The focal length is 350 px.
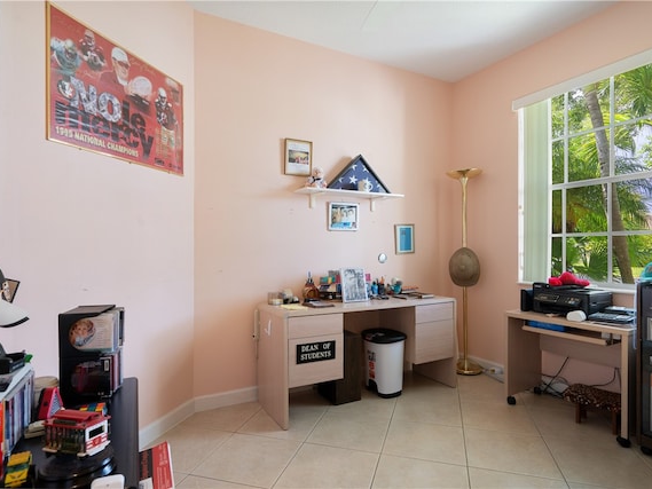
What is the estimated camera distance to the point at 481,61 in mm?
3215

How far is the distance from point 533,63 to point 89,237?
11.5 feet

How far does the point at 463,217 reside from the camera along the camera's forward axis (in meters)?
3.36

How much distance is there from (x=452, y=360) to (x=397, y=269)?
926mm

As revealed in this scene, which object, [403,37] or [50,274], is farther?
[403,37]

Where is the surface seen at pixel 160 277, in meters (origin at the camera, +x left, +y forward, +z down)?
(1.04, 2.24, 0.21)

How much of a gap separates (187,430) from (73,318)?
141 cm

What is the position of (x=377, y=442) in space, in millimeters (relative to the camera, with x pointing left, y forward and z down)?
(-311, 2098, 1187)

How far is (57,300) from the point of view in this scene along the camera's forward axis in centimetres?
168

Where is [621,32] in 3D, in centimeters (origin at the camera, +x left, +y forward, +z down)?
(-204, 238, -146)

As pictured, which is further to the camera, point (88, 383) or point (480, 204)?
point (480, 204)

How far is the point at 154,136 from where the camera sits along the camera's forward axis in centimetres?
220

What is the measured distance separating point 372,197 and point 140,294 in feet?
6.62

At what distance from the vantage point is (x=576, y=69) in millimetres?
2640

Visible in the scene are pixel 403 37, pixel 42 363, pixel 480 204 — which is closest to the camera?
pixel 42 363

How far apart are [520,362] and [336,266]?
164 cm

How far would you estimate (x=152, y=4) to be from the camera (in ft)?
7.17

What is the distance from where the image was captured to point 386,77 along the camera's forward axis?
332 centimetres

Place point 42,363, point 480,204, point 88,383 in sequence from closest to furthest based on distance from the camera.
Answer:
point 88,383
point 42,363
point 480,204

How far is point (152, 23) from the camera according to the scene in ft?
7.17

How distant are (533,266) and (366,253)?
1.45 metres

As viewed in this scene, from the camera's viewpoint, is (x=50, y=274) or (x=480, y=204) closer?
(x=50, y=274)

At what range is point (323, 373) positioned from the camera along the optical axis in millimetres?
2397
